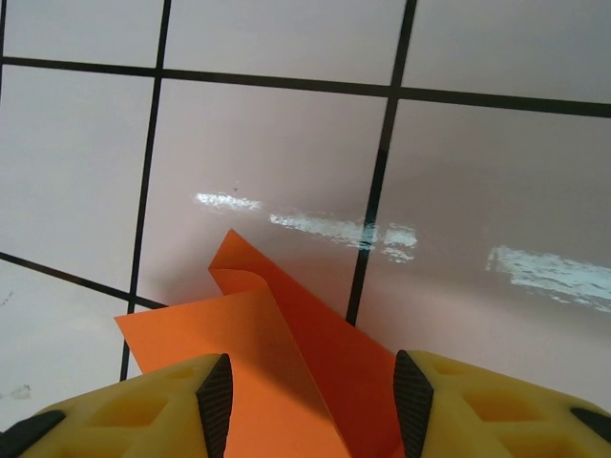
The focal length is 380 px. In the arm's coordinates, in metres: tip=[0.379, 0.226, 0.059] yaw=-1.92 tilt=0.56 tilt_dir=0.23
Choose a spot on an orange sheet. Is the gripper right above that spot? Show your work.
Orange sheet: pixel (364, 419)
Going straight down, the gripper lands at: (354, 326)
Gap right in the picture ≈ 0.004 m
Gap up in the picture ≈ -0.032 m
Picture right, in the arm's axes = (cos(yaw), sin(yaw)) = (cos(-1.92), sin(-1.92)) = (-0.342, -0.940)
Picture up, in the arm's axes = (-sin(yaw), cos(yaw)) = (0.940, -0.342)
Move = gap right × picture right + gap up × picture up = 0.004 × (-0.342, -0.940) + (-0.032) × (0.940, -0.342) = (-0.031, 0.007) m
Goal = tip + move = (0.379, 0.226) + (-0.031, 0.007) = (0.348, 0.233) m
Length of the move = √((-0.031)² + 0.007²) = 0.032 m
Lined up (within 0.02 m)? 0.032 ≥ 0.02, so no
